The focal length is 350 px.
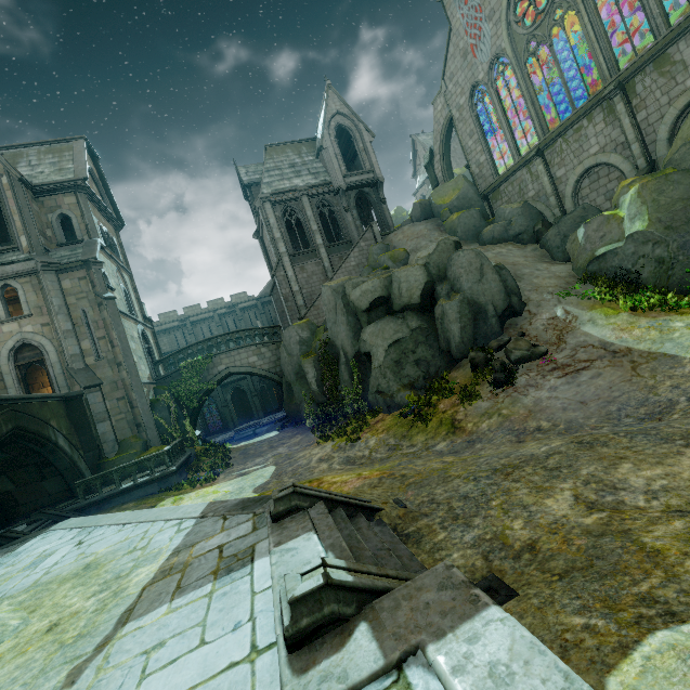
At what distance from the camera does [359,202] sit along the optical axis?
3482 centimetres

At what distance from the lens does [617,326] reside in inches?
478

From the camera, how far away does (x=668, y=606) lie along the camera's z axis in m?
2.91

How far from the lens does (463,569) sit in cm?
467

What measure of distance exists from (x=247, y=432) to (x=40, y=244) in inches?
873

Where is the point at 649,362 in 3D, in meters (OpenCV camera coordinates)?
(8.88, 0.51, 10.10)

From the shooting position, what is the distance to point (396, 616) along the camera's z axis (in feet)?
10.0

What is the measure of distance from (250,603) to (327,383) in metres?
17.4

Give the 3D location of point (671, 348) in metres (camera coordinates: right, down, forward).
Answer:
(9.60, 0.10, 10.19)

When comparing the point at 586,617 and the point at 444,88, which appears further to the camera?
the point at 444,88

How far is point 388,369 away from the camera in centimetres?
1658

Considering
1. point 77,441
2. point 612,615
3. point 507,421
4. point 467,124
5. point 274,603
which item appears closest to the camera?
point 612,615

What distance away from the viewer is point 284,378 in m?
24.7

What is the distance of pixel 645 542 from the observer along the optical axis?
3.85 metres

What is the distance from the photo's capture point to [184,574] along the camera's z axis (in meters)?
5.28

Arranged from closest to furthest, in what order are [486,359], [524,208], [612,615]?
[612,615] → [486,359] → [524,208]

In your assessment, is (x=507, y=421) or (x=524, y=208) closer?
(x=507, y=421)

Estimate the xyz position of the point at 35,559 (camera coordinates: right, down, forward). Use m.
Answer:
(-7.87, 5.45, 8.82)

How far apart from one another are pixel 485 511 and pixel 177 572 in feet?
16.6

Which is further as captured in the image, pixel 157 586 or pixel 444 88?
pixel 444 88

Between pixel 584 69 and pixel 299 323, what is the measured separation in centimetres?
3188

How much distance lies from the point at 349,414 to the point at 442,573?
1723 cm

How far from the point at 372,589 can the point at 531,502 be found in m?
3.58
